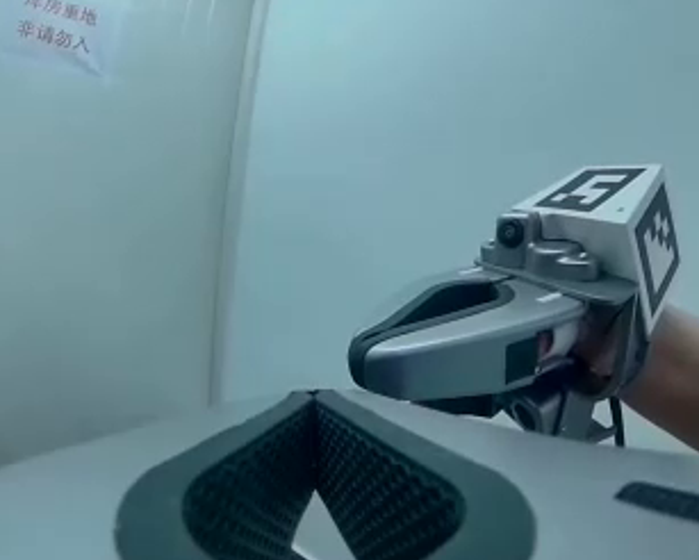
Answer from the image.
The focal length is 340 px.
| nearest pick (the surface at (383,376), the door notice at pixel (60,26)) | the surface at (383,376) |
